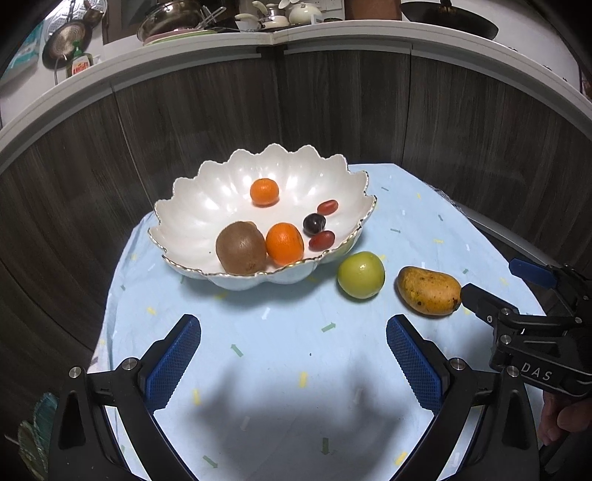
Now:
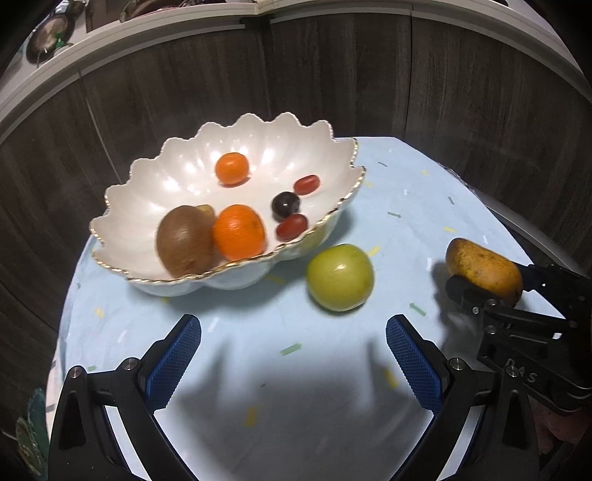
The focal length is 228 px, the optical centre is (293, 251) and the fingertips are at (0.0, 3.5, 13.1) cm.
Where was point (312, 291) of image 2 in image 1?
[341, 284]
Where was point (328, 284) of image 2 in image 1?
[354, 278]
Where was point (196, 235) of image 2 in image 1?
[256, 244]
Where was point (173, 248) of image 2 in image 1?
[240, 253]
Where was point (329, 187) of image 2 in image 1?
[346, 209]
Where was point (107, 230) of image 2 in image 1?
[163, 238]
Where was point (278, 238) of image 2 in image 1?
[311, 248]
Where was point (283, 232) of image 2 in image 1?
[315, 244]
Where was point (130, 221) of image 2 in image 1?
[177, 233]
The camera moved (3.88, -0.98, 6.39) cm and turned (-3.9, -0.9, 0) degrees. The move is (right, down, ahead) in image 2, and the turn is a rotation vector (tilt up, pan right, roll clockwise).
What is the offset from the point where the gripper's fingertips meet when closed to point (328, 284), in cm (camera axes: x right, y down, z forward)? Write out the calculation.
Same point in image 1: (354, 278)
Lens distortion: too large to triangulate
Estimated depth ≈ 14.1 cm
Right of the camera = (x - centre x) × depth / focal length = (328 - 293) × 14.1 / 228 = 2.2 cm
Down from the camera = (y - centre y) × depth / focal length = (284 - 251) × 14.1 / 228 = 2.0 cm
Offset = (right, down, depth) - fingertips = (2.2, 2.0, 14.1) - (0.0, 3.5, 13.1) = (2.2, -1.5, 1.0) cm
Between the fingers? maybe
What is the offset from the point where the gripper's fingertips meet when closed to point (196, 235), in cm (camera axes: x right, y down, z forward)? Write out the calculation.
Same point in image 1: (256, 244)
Lens distortion: too large to triangulate
Estimated depth ≈ 15.5 cm
Right of the camera ≈ -7.1 cm
Down from the camera ≈ -1.2 cm
Offset = (right, down, depth) - fingertips = (-7.1, -1.2, 15.5) - (0.0, 3.5, 13.1) = (-7.1, -4.7, 2.4) cm
Between the fingers? no
